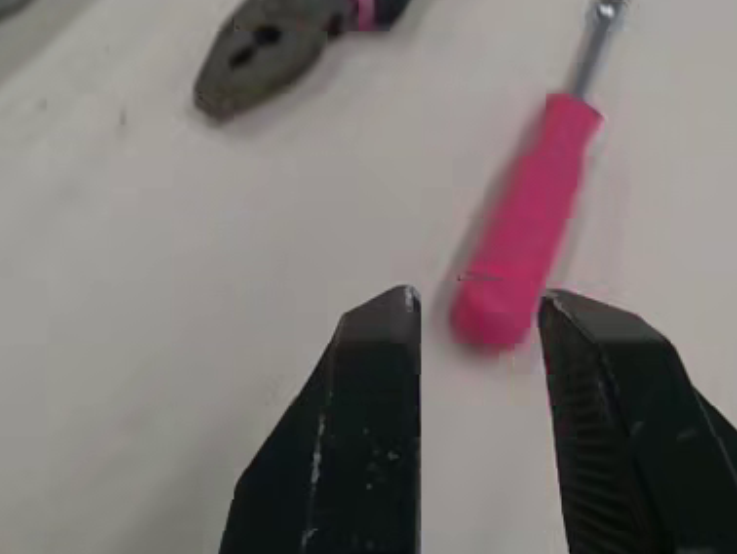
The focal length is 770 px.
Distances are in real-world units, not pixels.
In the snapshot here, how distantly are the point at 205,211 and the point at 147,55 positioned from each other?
0.172 feet

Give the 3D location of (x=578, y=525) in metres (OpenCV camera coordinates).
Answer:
(0.022, 0.026, 0.078)

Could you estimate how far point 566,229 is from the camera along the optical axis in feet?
0.699

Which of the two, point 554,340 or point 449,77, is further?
point 449,77

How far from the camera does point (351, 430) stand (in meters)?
0.068

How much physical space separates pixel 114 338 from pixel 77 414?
0.060 feet

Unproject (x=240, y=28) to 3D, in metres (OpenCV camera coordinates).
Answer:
(-0.034, -0.067, 0.206)

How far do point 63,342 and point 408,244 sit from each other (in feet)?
0.283

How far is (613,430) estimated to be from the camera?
67 millimetres

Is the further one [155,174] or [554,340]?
[155,174]

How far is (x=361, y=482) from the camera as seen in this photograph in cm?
6.3

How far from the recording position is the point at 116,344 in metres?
0.174

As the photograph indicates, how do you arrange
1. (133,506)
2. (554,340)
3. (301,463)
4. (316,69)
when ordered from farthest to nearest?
(316,69) > (133,506) > (554,340) > (301,463)

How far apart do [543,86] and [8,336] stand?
0.545 feet

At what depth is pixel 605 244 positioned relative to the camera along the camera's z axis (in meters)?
0.213

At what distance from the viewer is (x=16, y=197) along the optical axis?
185 millimetres

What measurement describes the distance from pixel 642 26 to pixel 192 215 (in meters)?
0.172

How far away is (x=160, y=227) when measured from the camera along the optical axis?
0.190 m

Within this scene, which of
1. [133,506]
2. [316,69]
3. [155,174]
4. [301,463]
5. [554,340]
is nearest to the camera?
[301,463]

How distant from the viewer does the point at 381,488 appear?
0.062m

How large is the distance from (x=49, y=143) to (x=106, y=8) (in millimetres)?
49

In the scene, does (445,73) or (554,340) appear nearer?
(554,340)

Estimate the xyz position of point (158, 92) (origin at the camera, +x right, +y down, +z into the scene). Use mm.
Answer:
(-57, -50, 208)
